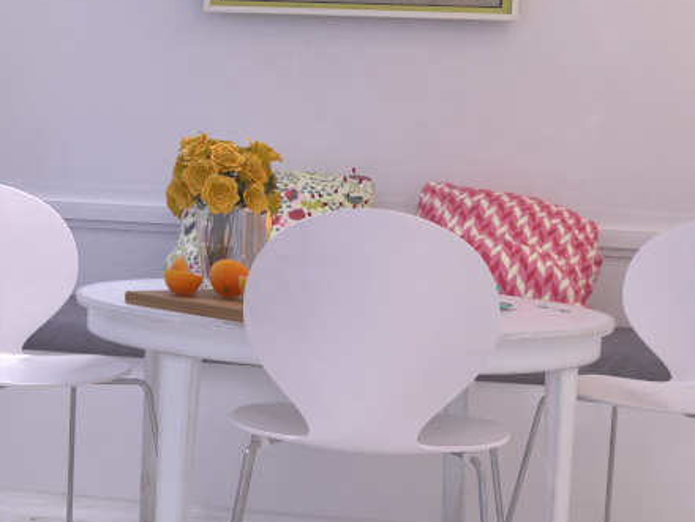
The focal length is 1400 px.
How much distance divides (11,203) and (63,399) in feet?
2.42

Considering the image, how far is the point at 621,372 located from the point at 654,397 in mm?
376

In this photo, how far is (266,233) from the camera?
10.1ft

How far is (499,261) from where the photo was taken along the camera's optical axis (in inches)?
154

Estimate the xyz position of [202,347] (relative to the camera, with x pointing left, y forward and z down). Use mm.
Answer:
(264, 2548, 157)

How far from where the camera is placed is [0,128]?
450 centimetres

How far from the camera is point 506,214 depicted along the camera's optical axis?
4.09 metres

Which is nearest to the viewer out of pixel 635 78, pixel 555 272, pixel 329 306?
pixel 329 306

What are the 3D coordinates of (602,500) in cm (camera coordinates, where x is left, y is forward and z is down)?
(-65, 367, 61)

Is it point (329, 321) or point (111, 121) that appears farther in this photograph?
point (111, 121)

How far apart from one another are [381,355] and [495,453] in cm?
50

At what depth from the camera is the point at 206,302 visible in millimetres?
2539

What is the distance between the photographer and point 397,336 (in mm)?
2349

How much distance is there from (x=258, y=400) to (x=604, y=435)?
0.90 m

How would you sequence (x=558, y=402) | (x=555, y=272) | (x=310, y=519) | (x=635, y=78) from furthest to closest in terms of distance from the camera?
(x=635, y=78) > (x=555, y=272) > (x=310, y=519) > (x=558, y=402)

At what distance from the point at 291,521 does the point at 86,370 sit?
0.84 m

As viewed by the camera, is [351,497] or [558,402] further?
[351,497]

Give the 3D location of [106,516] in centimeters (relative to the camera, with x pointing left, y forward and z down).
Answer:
(62, 357, 65)

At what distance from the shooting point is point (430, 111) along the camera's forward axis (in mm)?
4390

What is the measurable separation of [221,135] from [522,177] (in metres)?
0.95

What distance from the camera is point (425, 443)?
2.51 meters

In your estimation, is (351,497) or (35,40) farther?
(35,40)

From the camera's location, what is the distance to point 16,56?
4.48m
